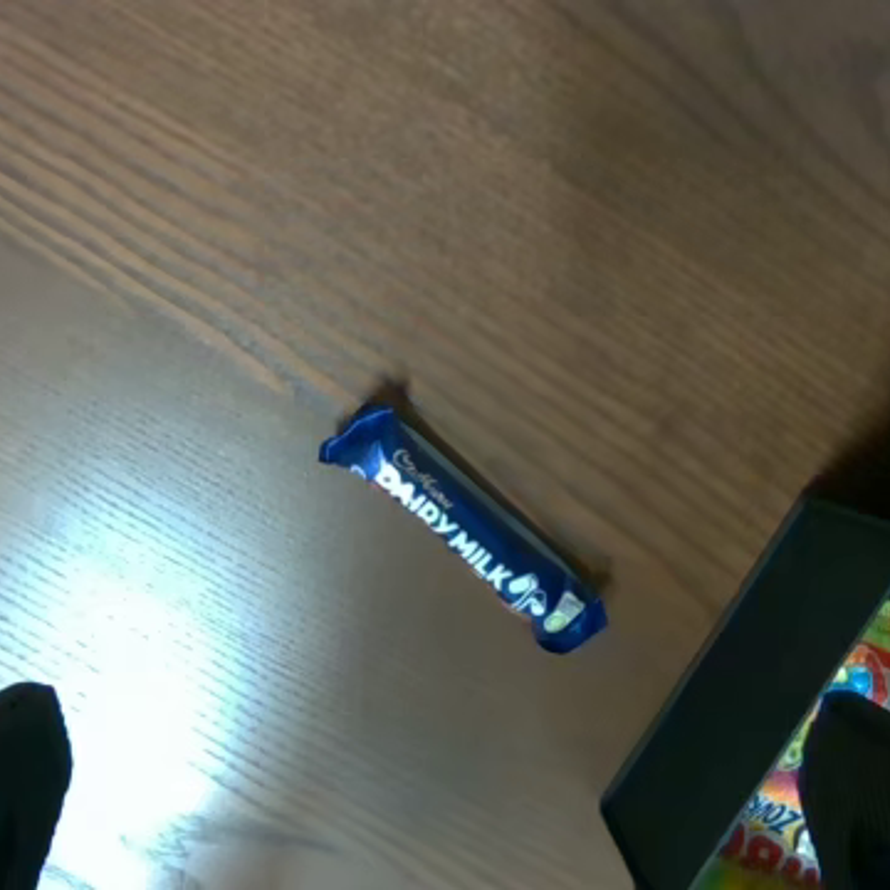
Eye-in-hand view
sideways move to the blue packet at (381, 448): 1.9 cm to the left
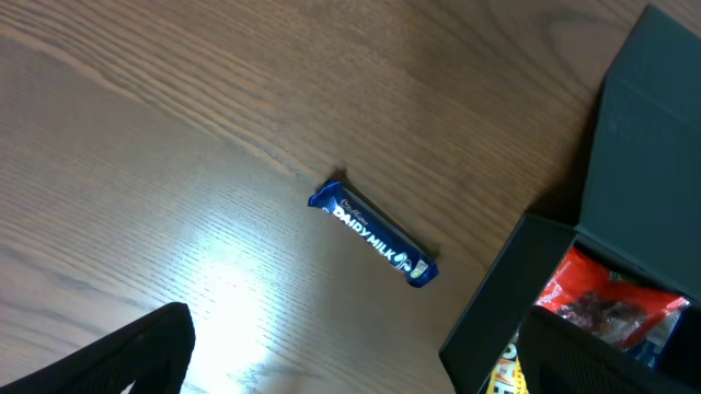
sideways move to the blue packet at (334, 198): 1.7 cm to the left
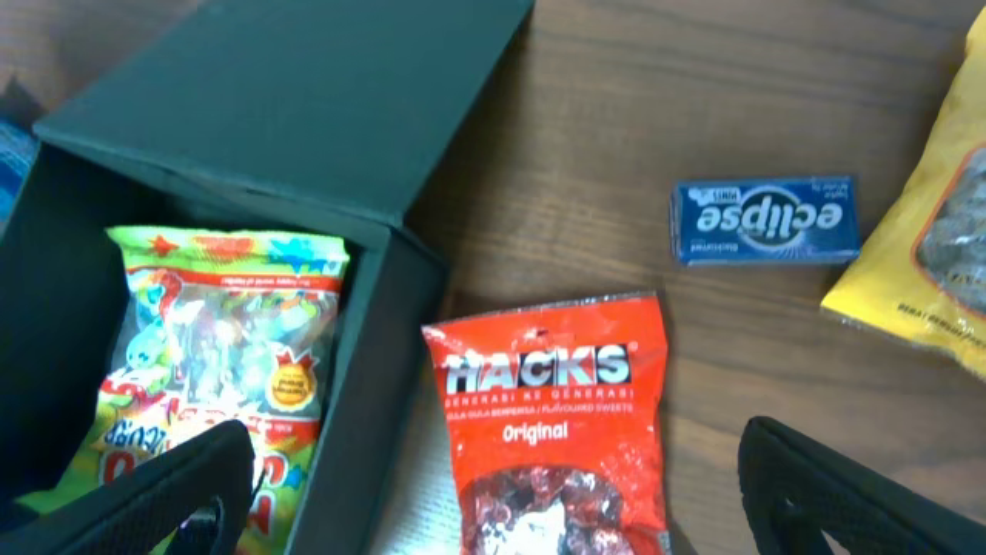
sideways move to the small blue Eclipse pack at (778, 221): 13.0 cm to the right
